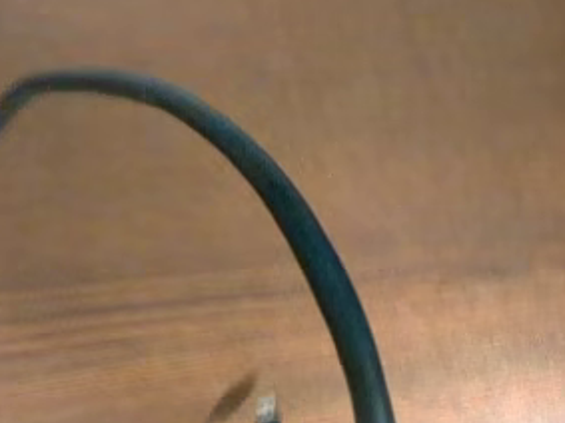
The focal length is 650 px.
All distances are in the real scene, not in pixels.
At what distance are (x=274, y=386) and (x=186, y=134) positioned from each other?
167 mm

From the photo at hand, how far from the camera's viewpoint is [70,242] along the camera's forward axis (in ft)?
1.357

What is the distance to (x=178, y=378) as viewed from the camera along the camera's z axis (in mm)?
399

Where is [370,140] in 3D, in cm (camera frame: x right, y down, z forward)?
(6.0, -4.7, 43.2)

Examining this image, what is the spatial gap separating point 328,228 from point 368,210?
0.029 meters

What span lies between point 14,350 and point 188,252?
0.365ft

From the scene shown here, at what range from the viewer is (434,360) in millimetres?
404

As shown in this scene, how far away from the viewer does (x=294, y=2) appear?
1.477ft

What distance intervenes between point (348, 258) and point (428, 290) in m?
0.056

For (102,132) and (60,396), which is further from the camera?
(102,132)

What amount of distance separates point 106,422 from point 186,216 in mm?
129

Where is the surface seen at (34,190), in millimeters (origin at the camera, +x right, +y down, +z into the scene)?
(-145, -12, 419)

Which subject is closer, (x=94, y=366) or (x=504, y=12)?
(x=94, y=366)

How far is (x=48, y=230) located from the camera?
0.414m

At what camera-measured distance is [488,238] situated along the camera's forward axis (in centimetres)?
42.0

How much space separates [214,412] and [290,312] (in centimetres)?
7.4

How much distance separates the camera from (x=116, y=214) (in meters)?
0.418

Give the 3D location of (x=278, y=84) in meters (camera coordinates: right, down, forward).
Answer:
(-0.001, -0.083, 0.438)

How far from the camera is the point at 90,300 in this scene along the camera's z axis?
0.407 m

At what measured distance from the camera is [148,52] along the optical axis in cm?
43.9
